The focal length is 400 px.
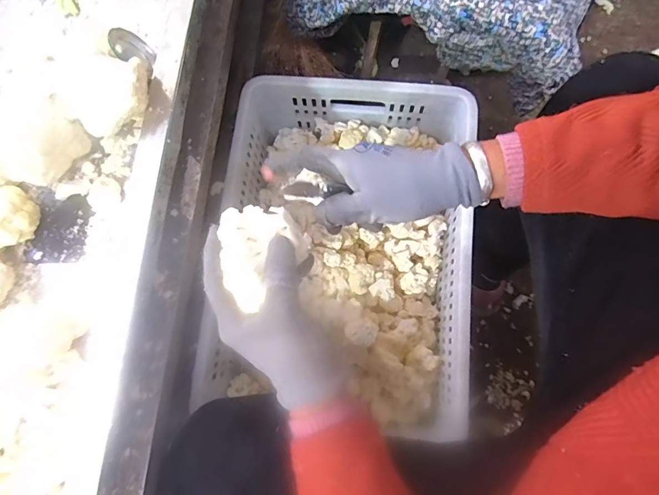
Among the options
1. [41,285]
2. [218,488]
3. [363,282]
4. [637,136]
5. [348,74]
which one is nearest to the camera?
[637,136]

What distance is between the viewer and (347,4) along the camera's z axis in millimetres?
547

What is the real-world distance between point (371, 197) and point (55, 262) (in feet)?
1.24

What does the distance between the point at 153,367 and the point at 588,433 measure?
380 mm

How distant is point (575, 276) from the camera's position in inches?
14.63

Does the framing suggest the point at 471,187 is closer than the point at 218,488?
Yes

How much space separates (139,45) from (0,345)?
368 mm

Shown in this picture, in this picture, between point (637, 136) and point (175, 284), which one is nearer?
point (637, 136)

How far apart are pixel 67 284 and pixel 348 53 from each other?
0.76 metres

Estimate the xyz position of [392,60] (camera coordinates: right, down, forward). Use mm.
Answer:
(141, -418, 901)

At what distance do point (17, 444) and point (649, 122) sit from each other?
564mm

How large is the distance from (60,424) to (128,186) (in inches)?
9.68

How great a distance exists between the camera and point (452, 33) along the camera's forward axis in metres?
0.54

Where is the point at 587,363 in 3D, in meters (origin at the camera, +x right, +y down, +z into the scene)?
(0.236, 0.106, 0.370)

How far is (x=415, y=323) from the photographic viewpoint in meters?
0.62

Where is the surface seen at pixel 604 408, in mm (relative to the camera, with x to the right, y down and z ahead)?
(141, 82, 207)

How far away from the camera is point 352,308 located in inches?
23.86

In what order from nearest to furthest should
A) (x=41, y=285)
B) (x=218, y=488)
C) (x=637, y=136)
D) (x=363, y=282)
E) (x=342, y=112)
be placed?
(x=637, y=136), (x=218, y=488), (x=41, y=285), (x=363, y=282), (x=342, y=112)

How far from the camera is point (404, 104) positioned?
632mm

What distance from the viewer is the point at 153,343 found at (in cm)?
41.8

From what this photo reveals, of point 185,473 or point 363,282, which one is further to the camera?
point 363,282

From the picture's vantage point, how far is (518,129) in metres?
0.30

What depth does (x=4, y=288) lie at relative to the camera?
0.43 m
